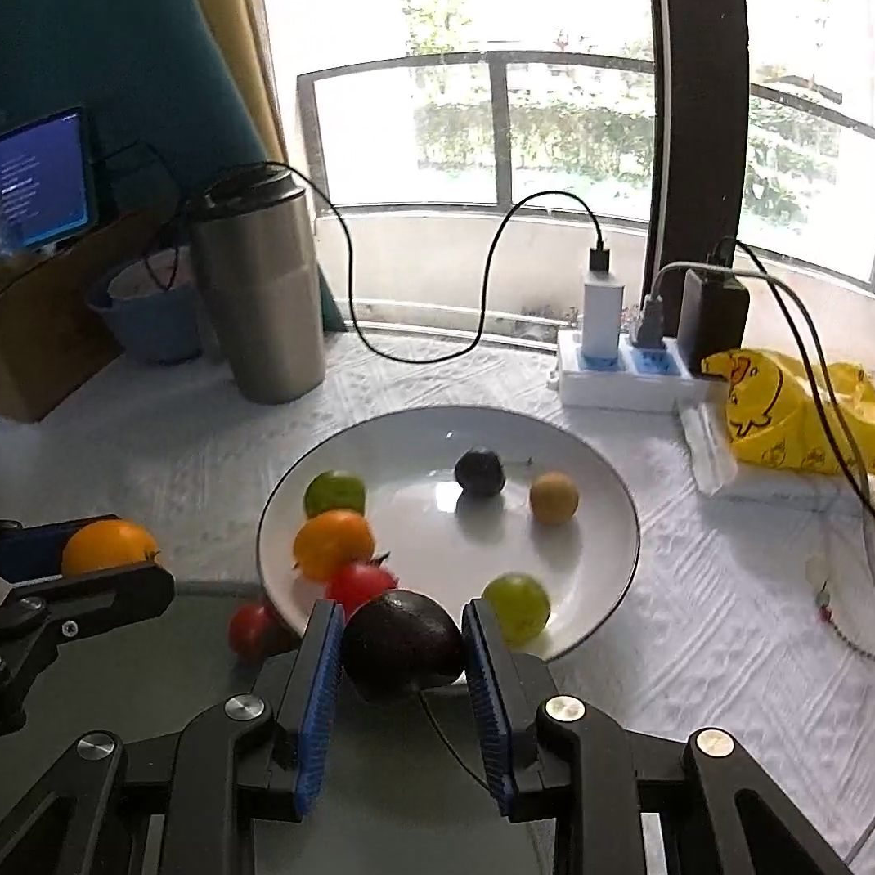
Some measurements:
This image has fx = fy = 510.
Which object is physically narrower, the brown fruit at column 552, row 498 or the steel tumbler?
Answer: the brown fruit
Compared to the yellow bag at column 801, row 410, is the red tomato at column 254, row 630 more to the left or to the right in this photo?
Answer: left
To reach the yellow bag at column 801, row 410 in this image, which way should the red tomato at column 254, row 630 go vertically?
Answer: up
To bring the brown fruit at column 552, row 498 to the dark plum, is the motion to the right or to the left in the image?
Answer: left
